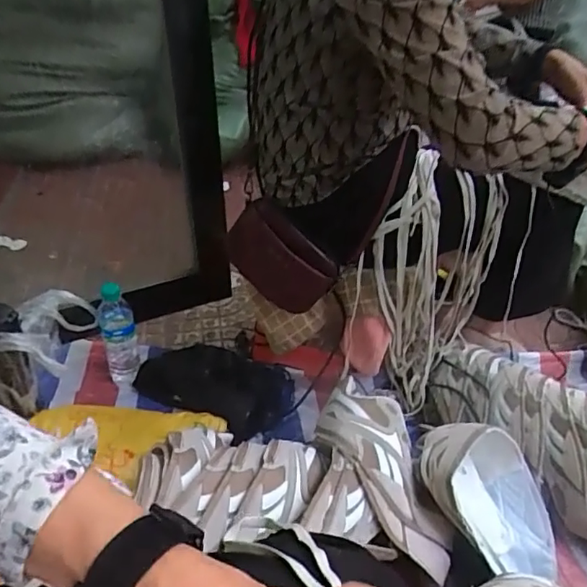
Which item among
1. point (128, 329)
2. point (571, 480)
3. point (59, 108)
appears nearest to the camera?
point (571, 480)

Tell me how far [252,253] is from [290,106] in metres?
0.25

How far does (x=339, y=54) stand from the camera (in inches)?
30.90

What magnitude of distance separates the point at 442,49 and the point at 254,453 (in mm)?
578

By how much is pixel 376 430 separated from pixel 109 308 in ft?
1.82

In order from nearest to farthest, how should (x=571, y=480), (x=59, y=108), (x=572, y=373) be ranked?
(x=571, y=480) → (x=572, y=373) → (x=59, y=108)

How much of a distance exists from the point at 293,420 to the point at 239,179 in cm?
119.1

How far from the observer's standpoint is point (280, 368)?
1080 mm

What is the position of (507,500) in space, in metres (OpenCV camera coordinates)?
(0.334, 0.322, 0.842)

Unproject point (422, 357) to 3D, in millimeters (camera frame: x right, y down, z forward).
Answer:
(245, 121, 1025)

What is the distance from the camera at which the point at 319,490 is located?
708 millimetres

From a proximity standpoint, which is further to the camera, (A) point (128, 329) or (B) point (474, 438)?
(A) point (128, 329)

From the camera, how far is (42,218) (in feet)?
5.30

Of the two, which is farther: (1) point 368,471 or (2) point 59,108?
(2) point 59,108

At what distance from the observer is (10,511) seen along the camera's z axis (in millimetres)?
234

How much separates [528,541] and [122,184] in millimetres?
1383

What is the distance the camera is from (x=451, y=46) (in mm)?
674

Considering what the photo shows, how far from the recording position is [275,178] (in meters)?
0.90

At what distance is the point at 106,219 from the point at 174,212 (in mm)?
244

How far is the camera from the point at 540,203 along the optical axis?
944mm

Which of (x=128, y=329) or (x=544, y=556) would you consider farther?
(x=128, y=329)

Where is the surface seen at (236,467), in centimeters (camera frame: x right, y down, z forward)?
(-7.6, 23.0, 71.2)

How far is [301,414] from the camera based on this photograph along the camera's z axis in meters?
1.05
